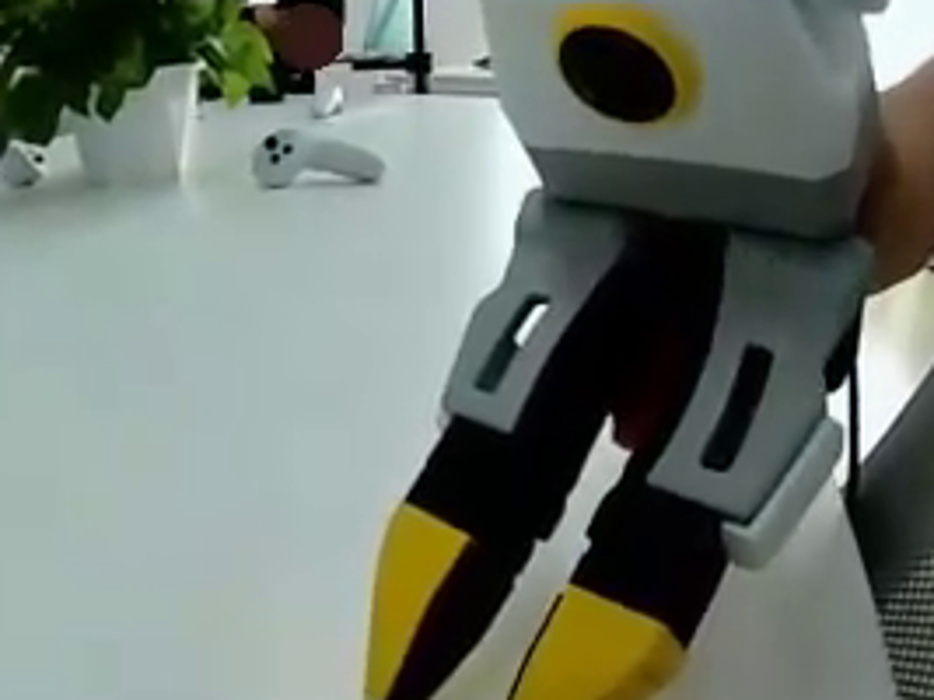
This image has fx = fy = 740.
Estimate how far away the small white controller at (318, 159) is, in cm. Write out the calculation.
Real size ≈ 12.2 cm
Endpoints: (253, 159), (379, 159)
Size in the image = 379 - 253 = 126 px
Depth = focal length * real size / size in the image = 740 * 12.2 / 126 = 71.7 cm
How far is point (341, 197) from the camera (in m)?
0.63
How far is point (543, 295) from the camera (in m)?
0.16
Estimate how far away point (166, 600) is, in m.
0.19
